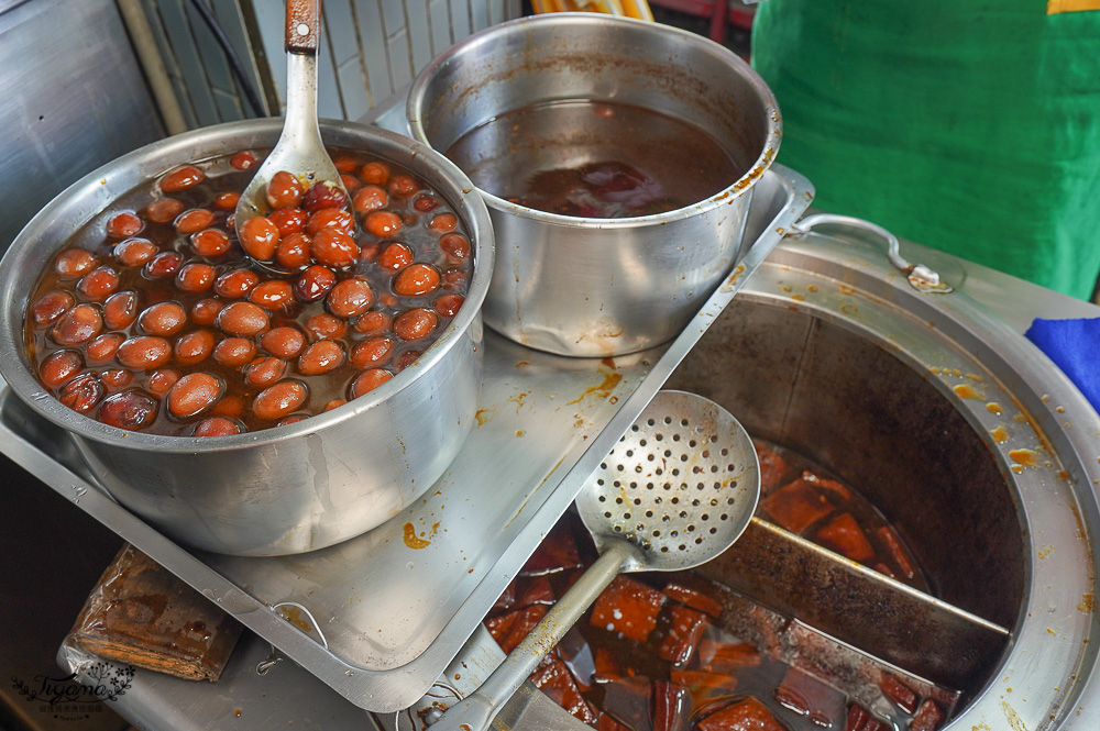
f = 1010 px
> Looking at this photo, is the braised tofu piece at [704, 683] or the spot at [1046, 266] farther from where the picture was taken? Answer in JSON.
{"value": "spot at [1046, 266]"}
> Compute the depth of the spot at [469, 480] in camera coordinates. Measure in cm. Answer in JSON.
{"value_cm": 68.0}
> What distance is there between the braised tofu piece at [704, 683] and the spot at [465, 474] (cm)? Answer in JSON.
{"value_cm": 23.0}
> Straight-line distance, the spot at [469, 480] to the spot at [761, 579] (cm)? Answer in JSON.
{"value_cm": 24.1}
